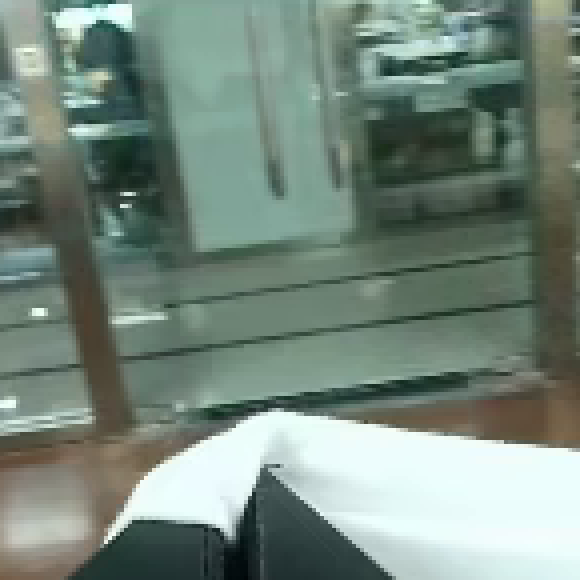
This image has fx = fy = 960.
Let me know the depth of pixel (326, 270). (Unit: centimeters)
112.0cm.
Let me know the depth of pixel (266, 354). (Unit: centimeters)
113.8cm.
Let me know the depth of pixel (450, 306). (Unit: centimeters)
113.7cm.
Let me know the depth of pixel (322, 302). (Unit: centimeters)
112.9cm.
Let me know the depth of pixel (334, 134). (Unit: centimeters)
106.8cm.
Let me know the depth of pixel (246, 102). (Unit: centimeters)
104.8cm.
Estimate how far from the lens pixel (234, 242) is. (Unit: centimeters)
110.1cm.
